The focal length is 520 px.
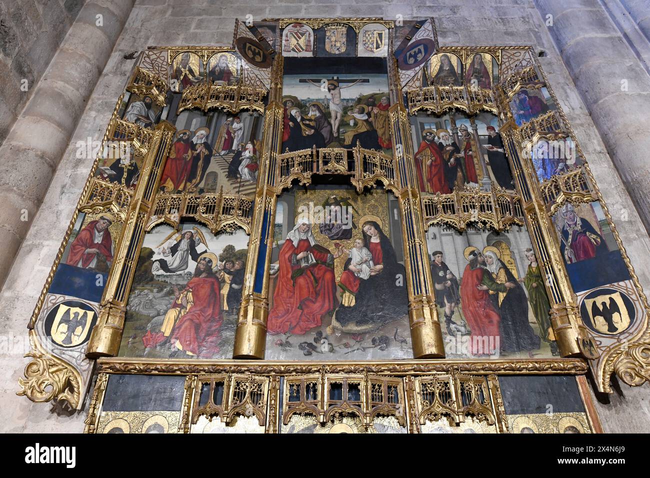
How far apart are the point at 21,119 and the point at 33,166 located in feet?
3.25

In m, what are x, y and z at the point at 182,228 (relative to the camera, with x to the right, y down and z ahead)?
(-1.96, -0.14, 7.12)

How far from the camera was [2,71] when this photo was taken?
7359 mm

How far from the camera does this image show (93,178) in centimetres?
715

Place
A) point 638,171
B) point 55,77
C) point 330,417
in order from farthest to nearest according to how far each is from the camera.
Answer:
point 55,77 → point 638,171 → point 330,417

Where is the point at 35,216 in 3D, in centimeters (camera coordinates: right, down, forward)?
(-388, -30, 695)

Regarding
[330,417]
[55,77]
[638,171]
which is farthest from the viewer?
[55,77]

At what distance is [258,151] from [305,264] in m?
2.30

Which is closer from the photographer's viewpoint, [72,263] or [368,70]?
[72,263]

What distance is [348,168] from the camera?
7684 millimetres

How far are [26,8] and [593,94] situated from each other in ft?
29.2

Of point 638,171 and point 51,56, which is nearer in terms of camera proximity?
point 638,171

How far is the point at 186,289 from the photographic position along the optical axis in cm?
648

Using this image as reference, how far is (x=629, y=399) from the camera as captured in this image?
5.55 metres

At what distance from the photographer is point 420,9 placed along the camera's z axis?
10188mm

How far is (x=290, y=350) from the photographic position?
5984mm

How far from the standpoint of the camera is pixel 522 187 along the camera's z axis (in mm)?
7410

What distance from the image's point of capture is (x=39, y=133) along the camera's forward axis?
7418 millimetres

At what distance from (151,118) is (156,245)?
2.60 m

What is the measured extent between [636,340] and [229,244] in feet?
16.2

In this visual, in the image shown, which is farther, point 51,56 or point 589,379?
point 51,56

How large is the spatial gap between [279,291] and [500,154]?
13.5ft

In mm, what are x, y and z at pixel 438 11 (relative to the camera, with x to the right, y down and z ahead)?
(2232, -4468, 10180)
